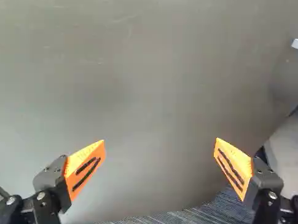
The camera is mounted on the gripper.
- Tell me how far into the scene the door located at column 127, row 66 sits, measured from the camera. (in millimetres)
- 281 mm.
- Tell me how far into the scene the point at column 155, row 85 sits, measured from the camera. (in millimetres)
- 314 mm.
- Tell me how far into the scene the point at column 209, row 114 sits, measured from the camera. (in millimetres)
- 392 mm.
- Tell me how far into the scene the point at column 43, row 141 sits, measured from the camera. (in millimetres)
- 384 mm.
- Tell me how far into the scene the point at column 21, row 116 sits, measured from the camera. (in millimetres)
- 330 mm.
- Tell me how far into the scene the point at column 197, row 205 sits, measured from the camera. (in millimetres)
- 918 mm.
